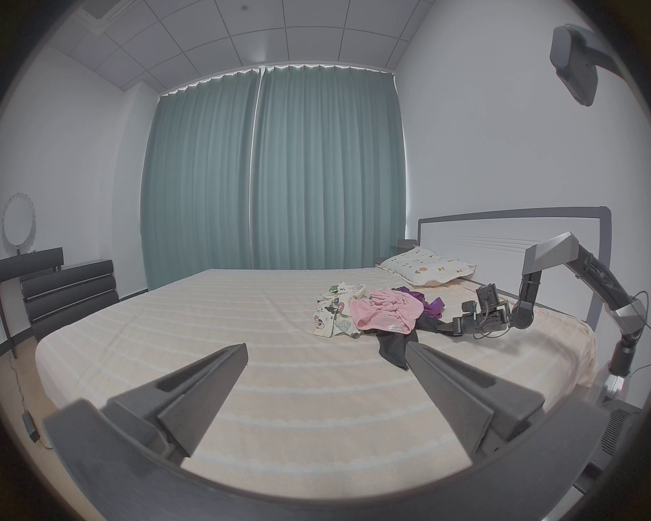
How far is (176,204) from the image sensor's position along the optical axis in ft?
5.471

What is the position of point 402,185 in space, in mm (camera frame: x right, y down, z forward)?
(866, -843, 1785)

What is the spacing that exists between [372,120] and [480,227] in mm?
1678

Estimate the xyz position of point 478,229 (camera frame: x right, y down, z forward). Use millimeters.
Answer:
(945, -192, 861)

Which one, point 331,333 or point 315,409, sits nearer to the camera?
point 315,409

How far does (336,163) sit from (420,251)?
4.022ft

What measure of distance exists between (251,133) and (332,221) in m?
1.353

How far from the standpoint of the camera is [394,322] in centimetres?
49.0

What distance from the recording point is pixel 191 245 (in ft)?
5.774

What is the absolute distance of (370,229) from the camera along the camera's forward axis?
187.4cm

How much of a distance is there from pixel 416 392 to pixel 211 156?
2456 mm

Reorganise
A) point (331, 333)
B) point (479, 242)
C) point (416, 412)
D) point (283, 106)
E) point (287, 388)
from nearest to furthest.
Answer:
point (416, 412) → point (287, 388) → point (331, 333) → point (479, 242) → point (283, 106)

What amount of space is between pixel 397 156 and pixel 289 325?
2052 millimetres

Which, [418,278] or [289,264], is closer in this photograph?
[418,278]

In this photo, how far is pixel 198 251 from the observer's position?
177.6 cm

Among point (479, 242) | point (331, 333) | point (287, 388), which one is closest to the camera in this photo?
point (287, 388)

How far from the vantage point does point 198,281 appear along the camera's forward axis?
1.057 m

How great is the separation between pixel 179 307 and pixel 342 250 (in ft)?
5.033

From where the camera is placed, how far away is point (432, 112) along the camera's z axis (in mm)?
1121

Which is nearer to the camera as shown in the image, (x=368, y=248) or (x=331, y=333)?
(x=331, y=333)

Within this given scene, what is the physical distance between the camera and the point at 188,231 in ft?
5.677

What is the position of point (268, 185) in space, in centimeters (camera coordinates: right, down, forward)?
(-59.3, -79.0, 171.5)

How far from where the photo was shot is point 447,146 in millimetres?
1057
